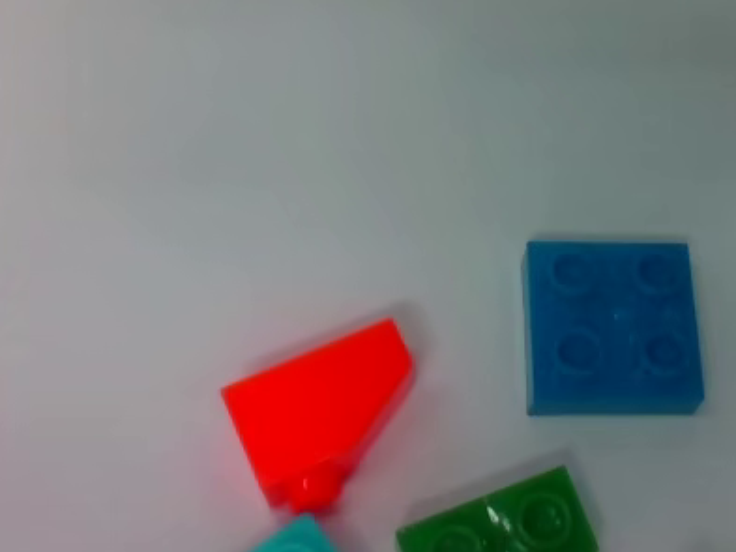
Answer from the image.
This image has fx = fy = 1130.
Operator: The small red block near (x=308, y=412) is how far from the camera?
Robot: 19 centimetres from the camera.
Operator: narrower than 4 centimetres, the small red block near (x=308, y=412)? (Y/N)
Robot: Y
